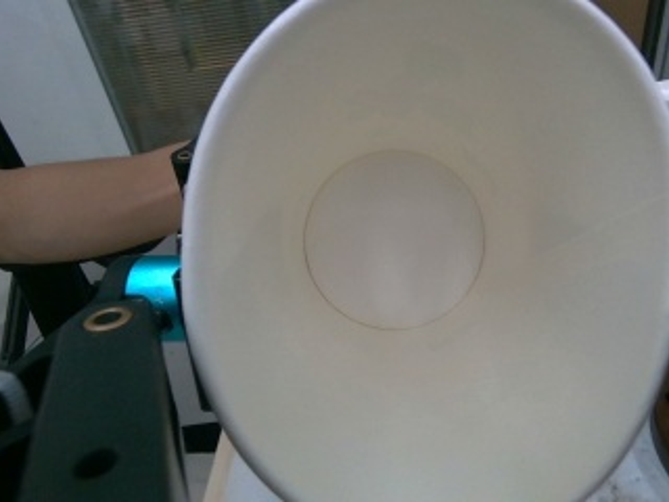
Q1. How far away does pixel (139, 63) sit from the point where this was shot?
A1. Around 2.51 m.

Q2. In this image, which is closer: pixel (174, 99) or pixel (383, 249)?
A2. Pixel (383, 249).

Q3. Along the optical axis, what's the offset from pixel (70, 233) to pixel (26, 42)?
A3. Around 1.92 m.

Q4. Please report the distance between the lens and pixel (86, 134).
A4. Around 2.59 m.

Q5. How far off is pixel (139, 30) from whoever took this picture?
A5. Around 2.43 m.

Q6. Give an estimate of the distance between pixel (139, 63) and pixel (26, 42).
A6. Around 0.49 m.

